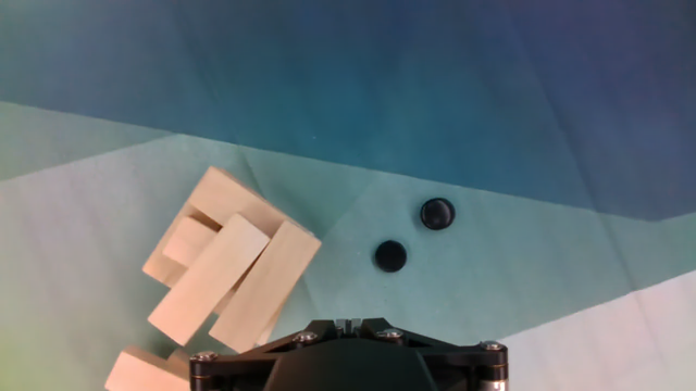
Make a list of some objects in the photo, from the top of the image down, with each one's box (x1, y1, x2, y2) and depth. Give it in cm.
- wooden block: [188, 167, 289, 237]; 28.6 cm
- black round cap: [421, 198, 456, 230]; 33.6 cm
- wooden block: [142, 203, 220, 288]; 29.3 cm
- wooden block: [149, 214, 269, 345]; 27.2 cm
- wooden block: [163, 216, 217, 267]; 28.4 cm
- wooden block: [210, 222, 321, 353]; 27.7 cm
- black round cap: [374, 240, 407, 273]; 33.6 cm
- wooden block: [166, 349, 190, 379]; 31.1 cm

